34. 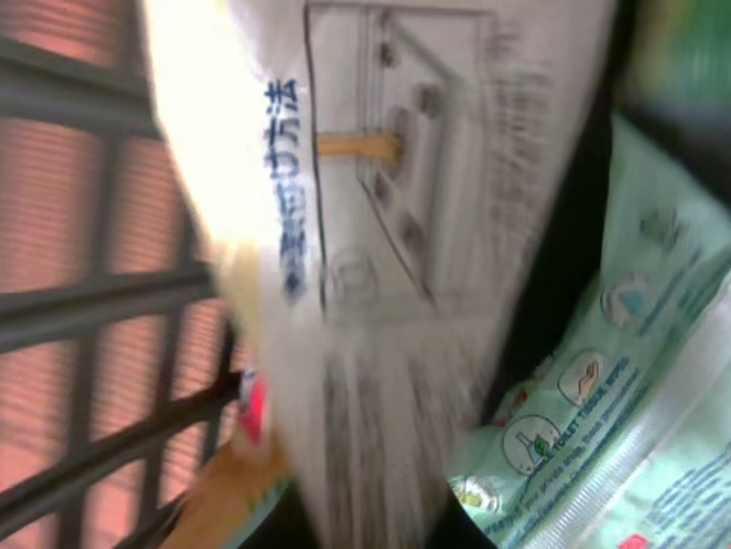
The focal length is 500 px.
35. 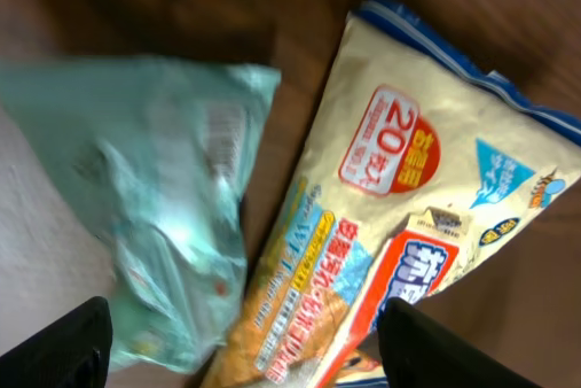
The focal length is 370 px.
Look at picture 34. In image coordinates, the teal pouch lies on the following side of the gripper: right.
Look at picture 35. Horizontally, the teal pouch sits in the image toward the left.
